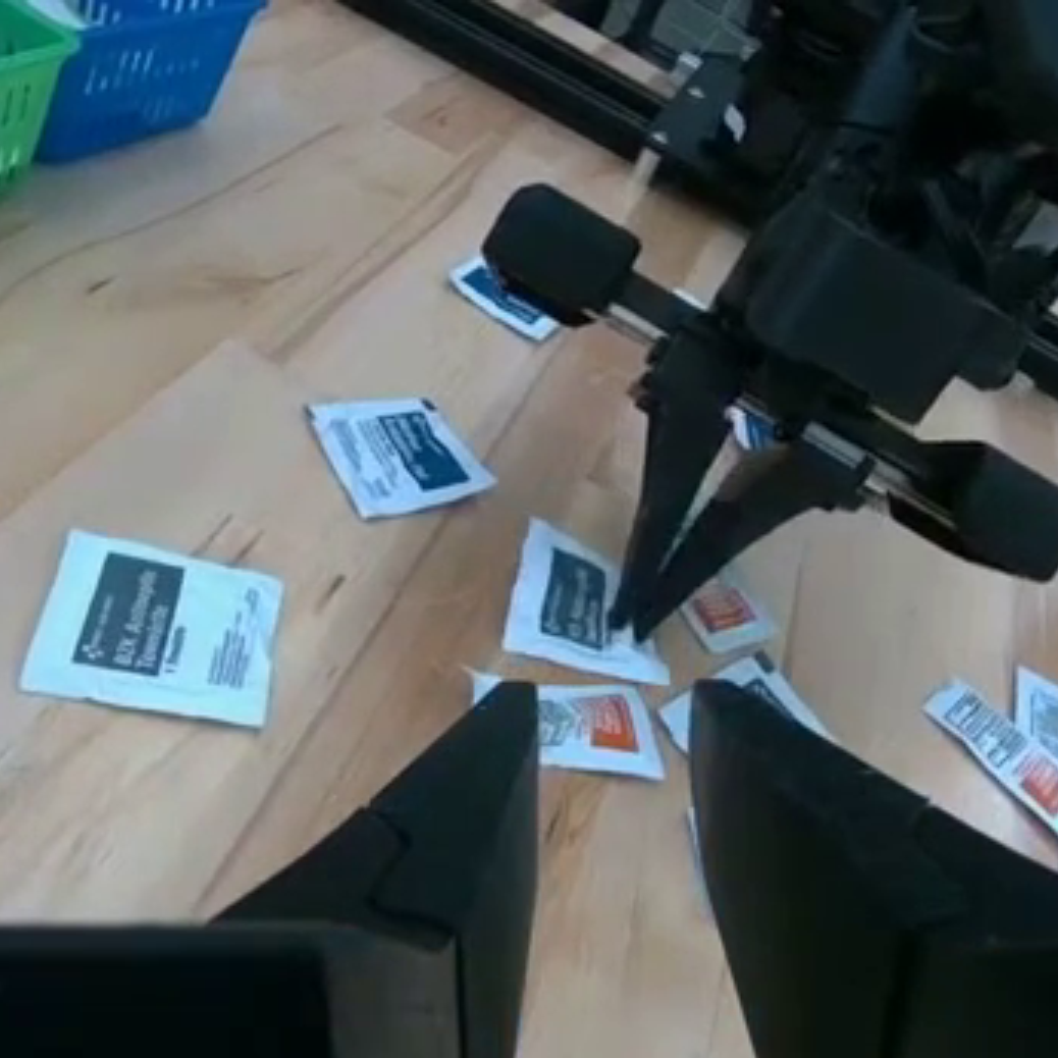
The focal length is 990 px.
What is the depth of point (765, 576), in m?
0.363
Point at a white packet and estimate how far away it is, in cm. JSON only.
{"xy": [160, 622], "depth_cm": 25.5}
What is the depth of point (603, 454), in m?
0.375
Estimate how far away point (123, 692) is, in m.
0.238
